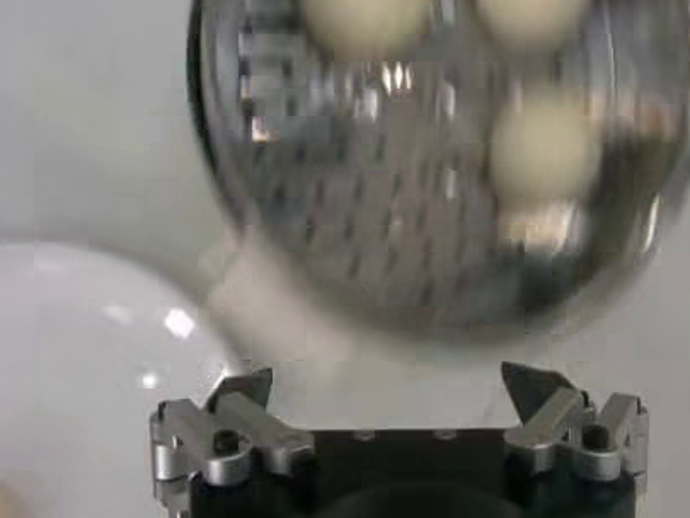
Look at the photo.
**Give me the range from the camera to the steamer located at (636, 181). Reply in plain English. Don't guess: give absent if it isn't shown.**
34.2 cm or so.

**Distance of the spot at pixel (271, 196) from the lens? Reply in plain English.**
32.7 cm.

